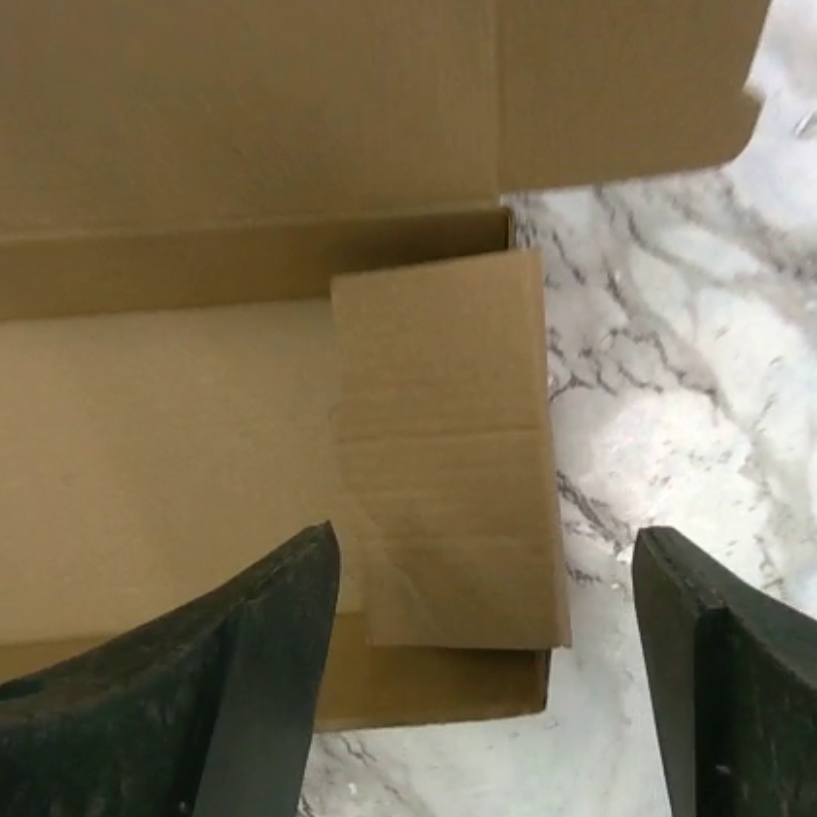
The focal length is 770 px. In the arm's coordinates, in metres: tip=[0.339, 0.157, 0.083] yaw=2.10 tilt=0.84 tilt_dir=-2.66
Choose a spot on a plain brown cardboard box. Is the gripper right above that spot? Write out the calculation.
Plain brown cardboard box: at (216, 305)
Where the gripper would land: (483, 533)
Offset right in the picture: about -0.071 m
Offset up in the picture: about 0.054 m
Picture right, in the arm's axes = (cos(yaw), sin(yaw)) = (cos(2.10), sin(2.10)) = (-0.505, 0.863)
Picture up, in the arm's axes = (-sin(yaw), cos(yaw)) = (-0.863, -0.505)
Move = offset right * picture right + offset up * picture up = -0.071 * (-0.505, 0.863) + 0.054 * (-0.863, -0.505) = (-0.011, -0.089) m
Goal = tip + move = (0.339, 0.157) + (-0.011, -0.089) = (0.328, 0.068) m
Distance to move = sqrt((-0.011)^2 + (-0.089)^2) = 0.090 m
Lined up (within 0.02 m)? 0.090 >= 0.02, so no
